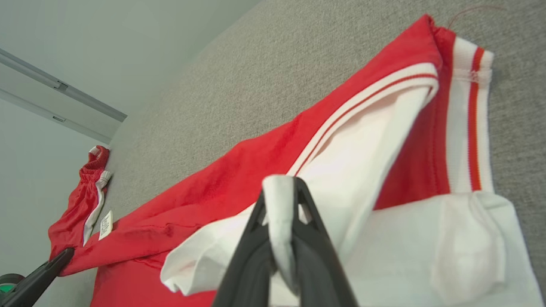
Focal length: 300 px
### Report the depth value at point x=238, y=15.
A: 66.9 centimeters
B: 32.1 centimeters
A: 66.9 centimeters

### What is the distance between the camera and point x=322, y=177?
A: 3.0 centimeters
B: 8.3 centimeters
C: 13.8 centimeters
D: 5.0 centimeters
C: 13.8 centimeters

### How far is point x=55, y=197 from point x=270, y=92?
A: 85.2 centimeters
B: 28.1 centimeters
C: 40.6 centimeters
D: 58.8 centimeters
A: 85.2 centimeters

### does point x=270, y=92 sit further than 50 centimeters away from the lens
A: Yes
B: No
B: No

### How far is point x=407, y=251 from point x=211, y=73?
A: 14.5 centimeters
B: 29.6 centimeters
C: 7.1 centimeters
B: 29.6 centimeters

